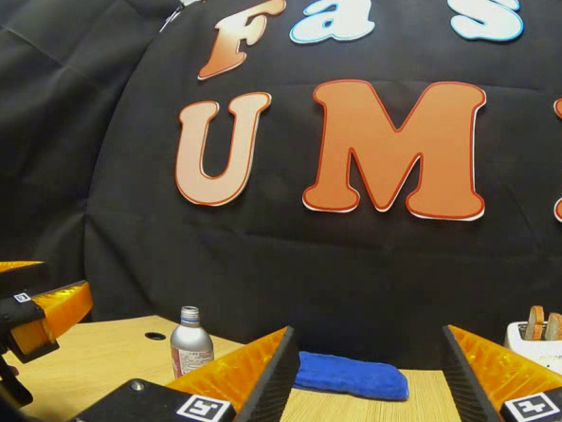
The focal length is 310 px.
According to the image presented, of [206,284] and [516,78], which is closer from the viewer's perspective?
[516,78]

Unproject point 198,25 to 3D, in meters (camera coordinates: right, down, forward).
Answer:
(-0.397, -0.807, 0.964)

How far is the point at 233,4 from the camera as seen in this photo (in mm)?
897

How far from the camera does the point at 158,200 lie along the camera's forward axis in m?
0.877

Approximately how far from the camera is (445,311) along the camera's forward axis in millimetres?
508

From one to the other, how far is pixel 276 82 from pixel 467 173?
21.13 inches

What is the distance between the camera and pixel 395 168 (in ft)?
1.852

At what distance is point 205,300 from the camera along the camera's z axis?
76.9 cm

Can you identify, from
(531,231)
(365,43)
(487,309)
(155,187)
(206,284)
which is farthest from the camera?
(155,187)

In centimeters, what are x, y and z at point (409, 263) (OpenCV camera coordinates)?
(24.8, 12.0, 54.6)

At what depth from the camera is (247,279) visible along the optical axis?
0.709 meters

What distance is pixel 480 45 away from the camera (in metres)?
0.473

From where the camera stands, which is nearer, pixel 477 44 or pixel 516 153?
pixel 516 153

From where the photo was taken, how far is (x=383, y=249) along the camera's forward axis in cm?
57.4

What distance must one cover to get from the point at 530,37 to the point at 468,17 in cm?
16.9

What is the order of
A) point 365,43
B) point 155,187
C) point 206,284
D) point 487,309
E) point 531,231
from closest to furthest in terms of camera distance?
point 531,231
point 487,309
point 365,43
point 206,284
point 155,187

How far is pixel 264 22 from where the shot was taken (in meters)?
0.800

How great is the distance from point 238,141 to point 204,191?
0.170 metres

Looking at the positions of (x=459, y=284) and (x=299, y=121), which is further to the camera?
(x=299, y=121)

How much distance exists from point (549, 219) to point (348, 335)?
1.645 ft

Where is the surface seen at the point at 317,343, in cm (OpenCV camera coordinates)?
(6.6, 34.4, 63.0)

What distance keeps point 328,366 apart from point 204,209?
52.1cm

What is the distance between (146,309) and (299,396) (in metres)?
0.631
